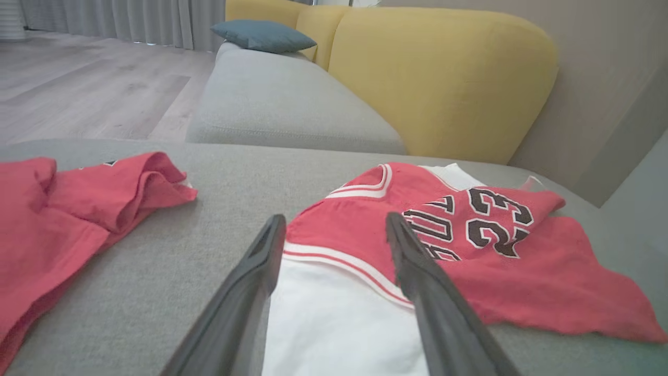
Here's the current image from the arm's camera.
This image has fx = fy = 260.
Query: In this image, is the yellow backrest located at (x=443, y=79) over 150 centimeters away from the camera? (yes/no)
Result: No.
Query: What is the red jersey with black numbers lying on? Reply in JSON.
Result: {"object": "red jersey", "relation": "on", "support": "grey sofa seat"}
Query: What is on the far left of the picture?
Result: It is a piece of crumpled red fabric.
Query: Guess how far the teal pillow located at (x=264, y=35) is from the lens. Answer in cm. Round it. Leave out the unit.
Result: 142
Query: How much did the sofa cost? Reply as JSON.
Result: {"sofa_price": null, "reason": "can't tell from the photo"}
